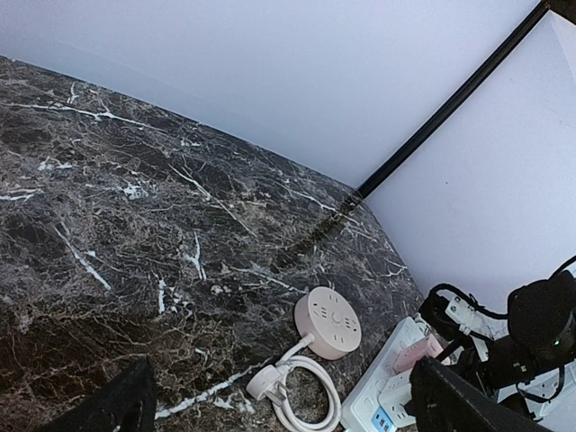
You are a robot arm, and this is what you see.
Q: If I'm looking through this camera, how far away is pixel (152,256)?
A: 0.311 metres.
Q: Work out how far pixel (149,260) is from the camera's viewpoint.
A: 0.305 metres.
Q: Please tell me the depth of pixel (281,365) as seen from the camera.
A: 0.295 metres.
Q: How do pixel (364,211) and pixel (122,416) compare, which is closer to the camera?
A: Pixel (122,416).
